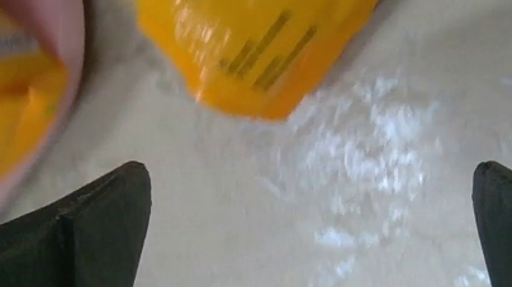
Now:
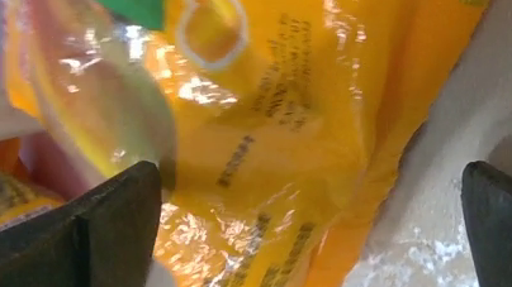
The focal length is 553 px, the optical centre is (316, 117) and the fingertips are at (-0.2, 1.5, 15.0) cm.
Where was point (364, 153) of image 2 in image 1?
out of view
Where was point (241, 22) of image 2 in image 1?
out of view
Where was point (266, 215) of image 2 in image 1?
[287, 15]
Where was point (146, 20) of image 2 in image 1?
out of view
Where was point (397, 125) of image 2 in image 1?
out of view
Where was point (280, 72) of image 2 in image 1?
out of view
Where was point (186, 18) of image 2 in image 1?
out of view
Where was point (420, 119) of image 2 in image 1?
out of view
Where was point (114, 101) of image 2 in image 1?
out of view
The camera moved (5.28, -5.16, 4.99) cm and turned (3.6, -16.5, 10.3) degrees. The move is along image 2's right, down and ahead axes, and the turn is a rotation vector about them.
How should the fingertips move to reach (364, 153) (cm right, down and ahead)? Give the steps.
Match in image 1: out of view, so can't triangulate
Depth ≈ 13.4 cm
Right of the camera = (x − centre x) × depth ÷ focal length = (364 − 316) × 13.4 ÷ 553 = 1.2 cm
Down from the camera = (y − centre y) × depth ÷ focal length = (153 − 117) × 13.4 ÷ 553 = 0.9 cm
Offset = (right, down, depth) − fingertips = (1.2, 0.9, 13.4) − (-0.2, 1.5, 15.0) = (1.4, -0.6, -1.6) cm
Is that point where the fingertips would close? maybe
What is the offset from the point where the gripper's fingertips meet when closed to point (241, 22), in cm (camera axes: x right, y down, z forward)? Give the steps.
Match in image 1: out of view, so can't triangulate
Depth ≈ 13.2 cm
Right of the camera = (x − centre x) × depth ÷ focal length = (241 − 316) × 13.2 ÷ 553 = -1.8 cm
Down from the camera = (y − centre y) × depth ÷ focal length = (22 − 117) × 13.2 ÷ 553 = -2.3 cm
Offset = (right, down, depth) − fingertips = (-1.8, -2.3, 13.2) − (-0.2, 1.5, 15.0) = (-1.6, -3.8, -1.8) cm
Is that point where the fingertips would close? no
